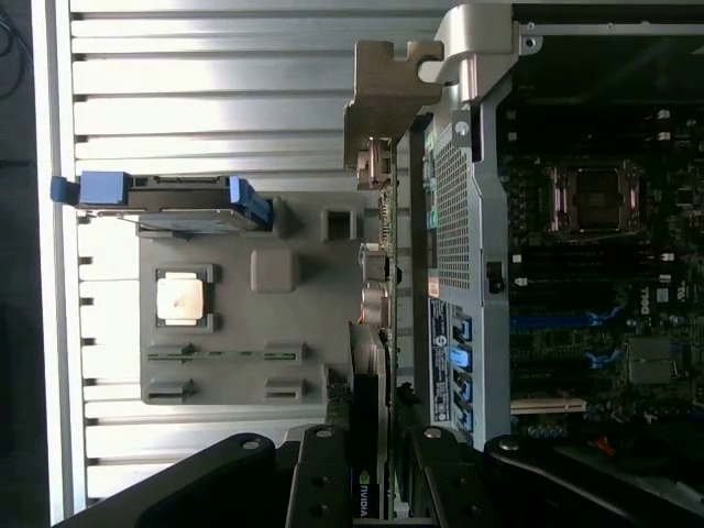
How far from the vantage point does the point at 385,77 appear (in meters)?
0.115

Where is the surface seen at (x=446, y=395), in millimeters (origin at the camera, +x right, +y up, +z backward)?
(92, -122, -418)

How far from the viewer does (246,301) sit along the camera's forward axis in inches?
16.62

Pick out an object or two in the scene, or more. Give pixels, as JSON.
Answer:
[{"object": "gpu", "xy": [375, 286]}]

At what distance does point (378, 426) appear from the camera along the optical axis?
0.431ft

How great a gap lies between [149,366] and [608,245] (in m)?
0.460

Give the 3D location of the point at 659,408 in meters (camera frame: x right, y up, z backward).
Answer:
(0.305, -0.138, -0.423)

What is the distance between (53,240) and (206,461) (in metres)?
0.429

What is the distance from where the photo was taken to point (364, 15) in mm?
428

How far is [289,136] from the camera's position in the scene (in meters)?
0.429

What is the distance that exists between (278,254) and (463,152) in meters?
0.144

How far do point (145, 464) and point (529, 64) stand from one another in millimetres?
496

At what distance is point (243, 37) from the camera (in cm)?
42.7

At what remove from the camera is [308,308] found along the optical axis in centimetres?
42.5

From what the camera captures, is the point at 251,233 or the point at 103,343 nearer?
the point at 251,233

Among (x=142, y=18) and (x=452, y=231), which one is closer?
(x=452, y=231)

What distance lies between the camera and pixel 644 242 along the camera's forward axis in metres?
0.419

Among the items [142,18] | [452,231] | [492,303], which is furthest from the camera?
[142,18]
